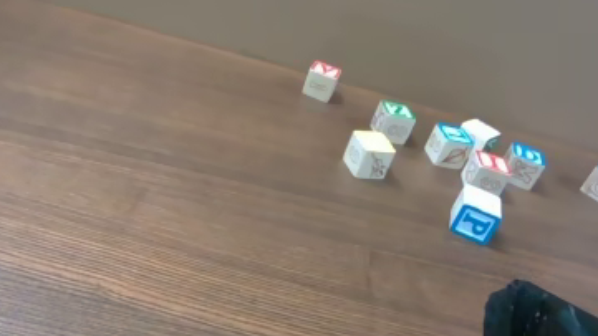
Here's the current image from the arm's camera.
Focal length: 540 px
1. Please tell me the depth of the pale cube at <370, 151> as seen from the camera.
45.4 cm, roughly.
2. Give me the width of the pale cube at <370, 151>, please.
That'd be about 3.8 cm.
